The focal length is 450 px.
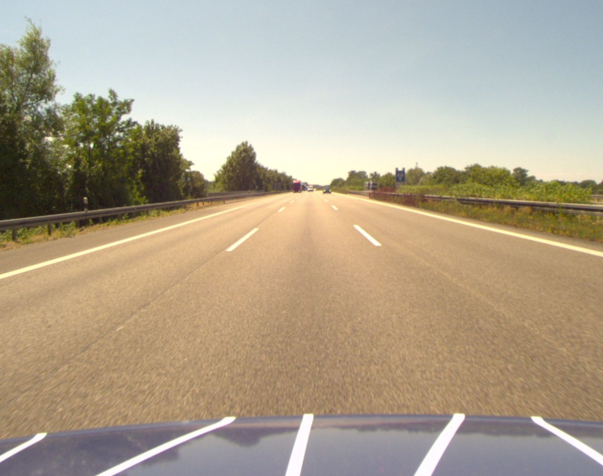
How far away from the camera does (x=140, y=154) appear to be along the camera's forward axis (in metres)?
37.0

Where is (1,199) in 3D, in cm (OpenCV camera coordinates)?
(-1373, -185, 2055)

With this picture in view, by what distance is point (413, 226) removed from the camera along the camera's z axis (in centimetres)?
1698

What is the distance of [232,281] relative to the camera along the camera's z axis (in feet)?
26.7

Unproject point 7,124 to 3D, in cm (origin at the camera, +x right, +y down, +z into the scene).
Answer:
(-1362, -530, 2044)

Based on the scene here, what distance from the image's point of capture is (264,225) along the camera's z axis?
63.5ft

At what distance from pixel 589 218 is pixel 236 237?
10.8 metres

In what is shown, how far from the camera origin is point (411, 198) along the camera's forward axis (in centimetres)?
3034

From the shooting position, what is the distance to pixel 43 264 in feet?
35.7

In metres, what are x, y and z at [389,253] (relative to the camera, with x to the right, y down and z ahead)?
(2.08, 0.34, 10.60)

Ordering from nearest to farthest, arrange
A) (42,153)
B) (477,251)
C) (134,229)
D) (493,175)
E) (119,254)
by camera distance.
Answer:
(477,251) < (119,254) < (134,229) < (42,153) < (493,175)

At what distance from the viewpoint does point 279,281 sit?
798cm

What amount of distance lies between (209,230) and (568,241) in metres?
12.2

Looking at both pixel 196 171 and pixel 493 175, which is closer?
pixel 196 171

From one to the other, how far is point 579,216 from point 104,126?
26323 millimetres

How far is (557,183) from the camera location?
15.6m

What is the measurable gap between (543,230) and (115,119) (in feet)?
87.9

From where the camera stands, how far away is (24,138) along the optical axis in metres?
22.7

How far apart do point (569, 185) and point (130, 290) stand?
14.1 metres

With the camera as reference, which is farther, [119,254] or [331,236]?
[331,236]

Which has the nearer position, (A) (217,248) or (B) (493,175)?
(A) (217,248)

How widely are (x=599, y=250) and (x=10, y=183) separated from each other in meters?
24.5

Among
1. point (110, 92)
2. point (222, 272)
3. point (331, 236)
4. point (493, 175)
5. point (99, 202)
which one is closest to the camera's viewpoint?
point (222, 272)
